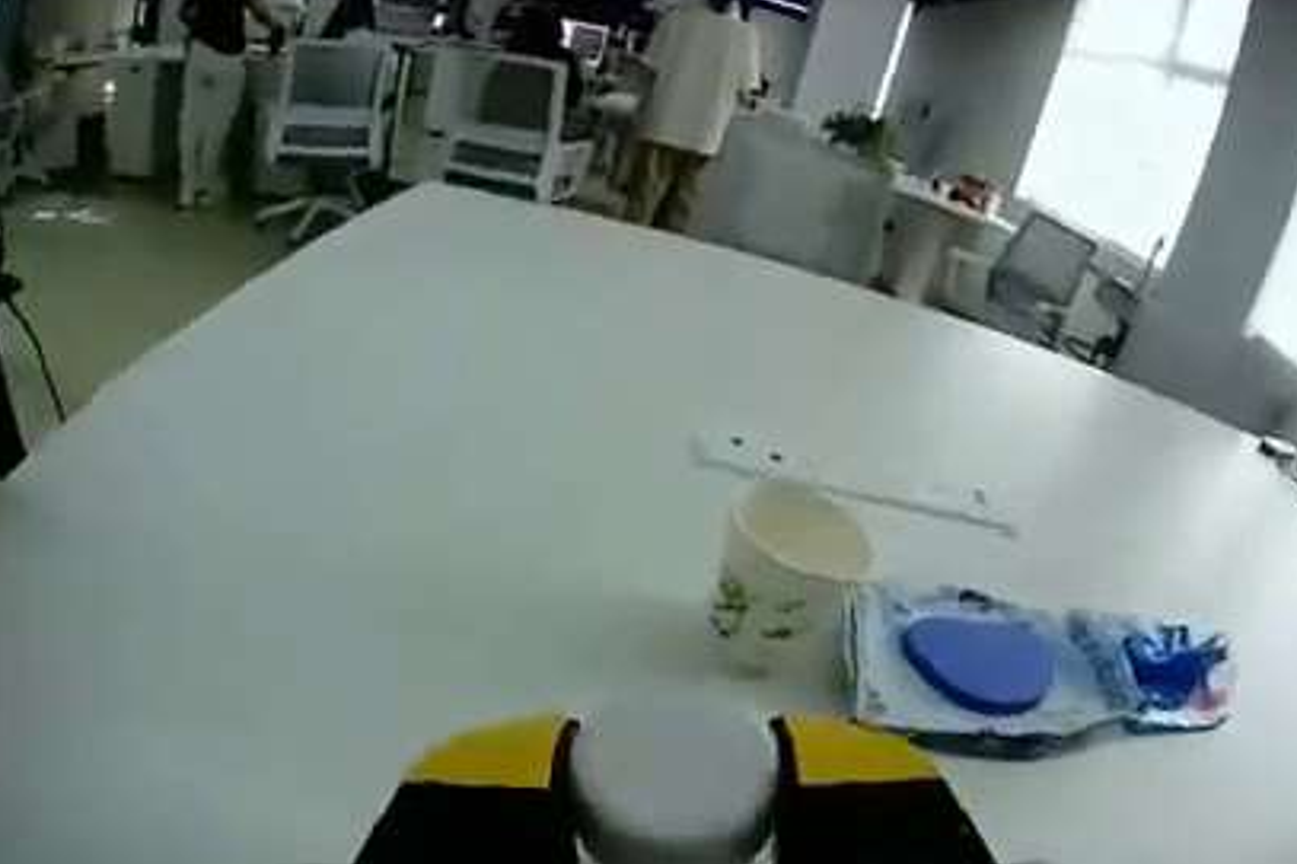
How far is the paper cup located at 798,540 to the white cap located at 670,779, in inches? Roughly 10.0 in.
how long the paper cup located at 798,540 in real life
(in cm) Best guess, 9.6 cm.
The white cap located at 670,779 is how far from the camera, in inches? The camera is 3.5 in from the white cap located at 670,779.
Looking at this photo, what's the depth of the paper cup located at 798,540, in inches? The depth is 13.2 in.
